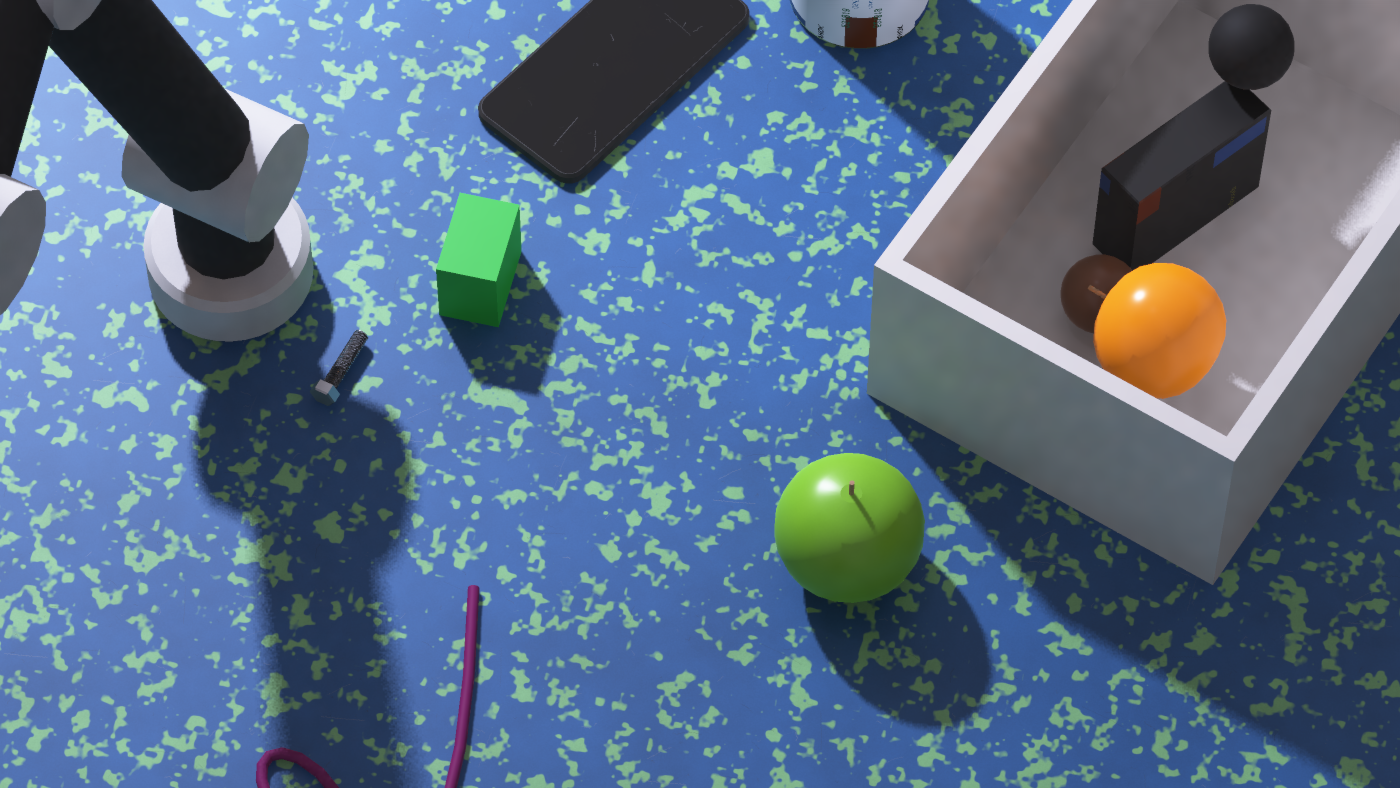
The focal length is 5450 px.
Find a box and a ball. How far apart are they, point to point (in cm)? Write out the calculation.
Box: at (1181, 176), depth ≈ 270.1 cm
Ball: at (1251, 46), depth ≈ 269.2 cm
Difference in the image plane ≈ 7.2 cm
Depth difference = 270.1 − 269.2 = 0.9 cm
Total distance = √(difference in the image plane² + depth difference²) = √(7.2² + 0.9²) = 7.3 cm
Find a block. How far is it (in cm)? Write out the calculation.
Position in the image: (479, 259)
Opposite edges: (460, 319), (496, 200)
Span in pixels = √((496 − 460)² + (319 − 200)²) = 124 px
Physical span ≈ 6.3 cm
Distance from the camera = focal length × physical span / span in pixels = 5450 × 6.3 / 124 = 276.9 cm
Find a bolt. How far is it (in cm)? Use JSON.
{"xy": [338, 370], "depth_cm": 271.4}
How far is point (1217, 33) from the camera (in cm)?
270.4
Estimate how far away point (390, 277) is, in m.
2.75
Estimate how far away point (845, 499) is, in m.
2.61
